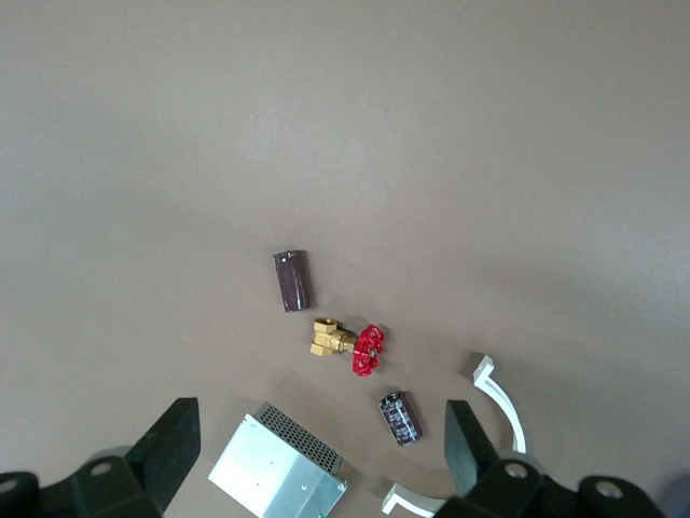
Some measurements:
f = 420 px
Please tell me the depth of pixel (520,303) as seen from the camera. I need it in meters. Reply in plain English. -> Seen from the camera, pixel (520,303) lies at a depth of 0.404 m.
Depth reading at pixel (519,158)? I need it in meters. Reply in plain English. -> Seen from the camera, pixel (519,158) lies at a depth of 0.388 m.
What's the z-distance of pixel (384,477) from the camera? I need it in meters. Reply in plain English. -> In this image, the depth of pixel (384,477) is roughly 0.457 m.
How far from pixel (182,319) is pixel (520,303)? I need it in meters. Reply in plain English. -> The real-world distance between pixel (520,303) and pixel (182,319) is approximately 0.370 m.
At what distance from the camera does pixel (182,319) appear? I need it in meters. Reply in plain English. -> The distance between the lens and pixel (182,319) is 0.486 m.
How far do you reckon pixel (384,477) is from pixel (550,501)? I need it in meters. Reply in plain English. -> Measured in 3D, the distance from pixel (384,477) to pixel (550,501) is 0.400 m.
